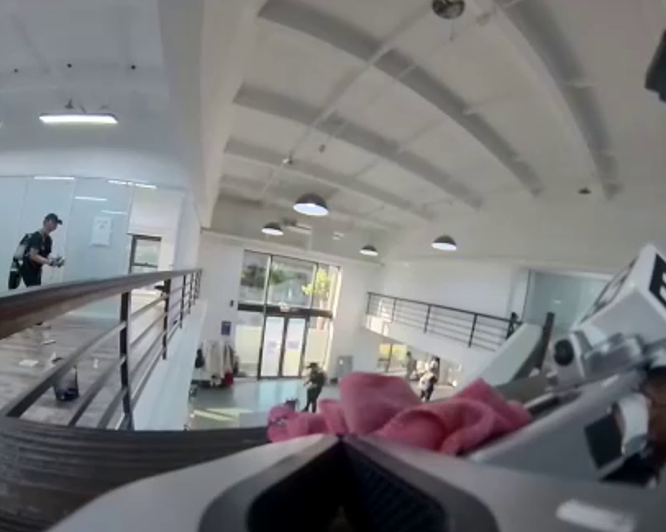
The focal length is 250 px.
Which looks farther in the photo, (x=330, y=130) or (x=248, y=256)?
(x=248, y=256)

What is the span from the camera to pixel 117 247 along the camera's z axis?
10.846 feet

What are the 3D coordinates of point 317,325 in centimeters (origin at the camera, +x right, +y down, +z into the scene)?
(-53.4, 202.2, 818.4)

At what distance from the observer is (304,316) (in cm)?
802.4

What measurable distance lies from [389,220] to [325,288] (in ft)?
9.829

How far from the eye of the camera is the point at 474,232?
566.8cm

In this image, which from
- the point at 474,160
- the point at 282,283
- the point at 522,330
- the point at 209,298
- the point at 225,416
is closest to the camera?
the point at 522,330

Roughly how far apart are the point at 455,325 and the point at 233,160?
6.473 meters

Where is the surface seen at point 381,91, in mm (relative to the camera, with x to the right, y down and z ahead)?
(634, -2385, 3078)

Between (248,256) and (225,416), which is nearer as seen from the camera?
(225,416)

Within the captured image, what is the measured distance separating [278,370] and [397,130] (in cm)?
744.6

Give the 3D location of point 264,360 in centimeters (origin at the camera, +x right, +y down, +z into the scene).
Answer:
(-225.8, 304.2, 750.2)

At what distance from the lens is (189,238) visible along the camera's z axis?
4.706 metres

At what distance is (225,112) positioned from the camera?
337.4 cm

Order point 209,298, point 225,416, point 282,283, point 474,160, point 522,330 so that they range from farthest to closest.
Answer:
point 282,283 → point 209,298 → point 225,416 → point 474,160 → point 522,330

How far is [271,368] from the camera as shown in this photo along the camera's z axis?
757.3 centimetres

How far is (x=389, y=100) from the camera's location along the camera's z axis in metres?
3.241

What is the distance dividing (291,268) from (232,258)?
6.127 feet

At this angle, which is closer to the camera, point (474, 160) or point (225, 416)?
point (474, 160)

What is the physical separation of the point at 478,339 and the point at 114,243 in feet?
24.671

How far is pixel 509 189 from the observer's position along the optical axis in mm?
4522

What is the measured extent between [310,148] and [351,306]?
5.264m

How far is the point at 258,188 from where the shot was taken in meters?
6.285
